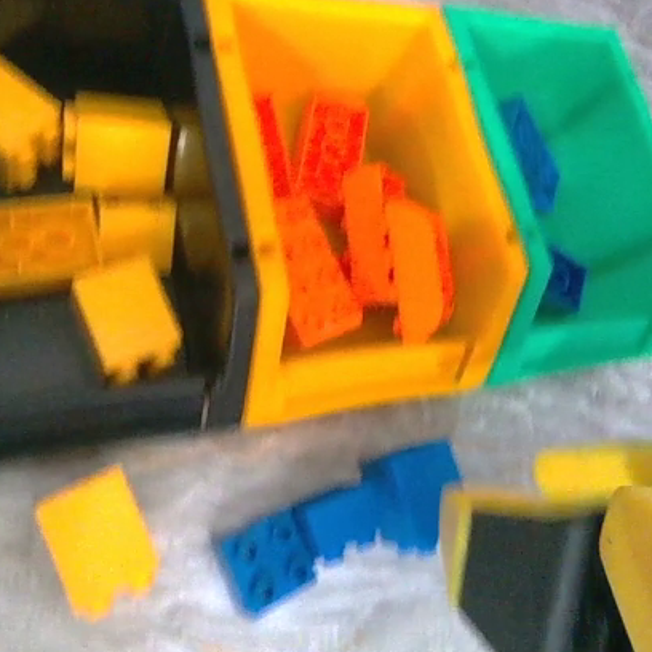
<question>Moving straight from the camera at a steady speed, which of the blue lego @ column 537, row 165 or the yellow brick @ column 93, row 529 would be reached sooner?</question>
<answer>the yellow brick</answer>
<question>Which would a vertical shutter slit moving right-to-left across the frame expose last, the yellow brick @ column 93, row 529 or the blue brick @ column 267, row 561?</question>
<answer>the yellow brick</answer>
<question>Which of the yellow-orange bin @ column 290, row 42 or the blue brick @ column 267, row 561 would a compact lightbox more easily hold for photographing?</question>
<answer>the blue brick</answer>
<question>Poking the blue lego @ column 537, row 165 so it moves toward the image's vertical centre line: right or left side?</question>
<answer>right</answer>
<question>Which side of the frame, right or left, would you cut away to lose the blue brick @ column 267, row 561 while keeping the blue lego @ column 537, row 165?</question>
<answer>left</answer>
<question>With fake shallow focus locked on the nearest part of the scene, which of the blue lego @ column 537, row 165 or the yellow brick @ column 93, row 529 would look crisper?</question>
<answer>the yellow brick</answer>
